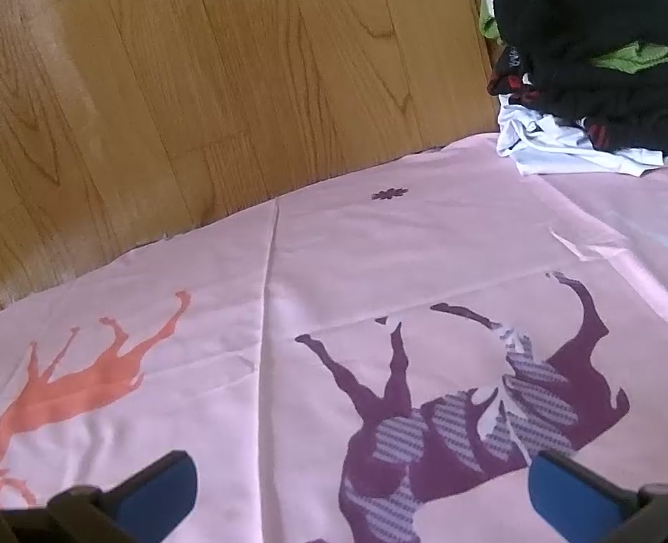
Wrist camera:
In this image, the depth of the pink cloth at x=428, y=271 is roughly 35cm.
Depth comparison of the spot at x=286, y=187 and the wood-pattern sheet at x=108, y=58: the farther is the spot at x=286, y=187.
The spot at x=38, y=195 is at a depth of 52cm.
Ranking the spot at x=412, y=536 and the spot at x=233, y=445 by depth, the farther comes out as the spot at x=233, y=445.
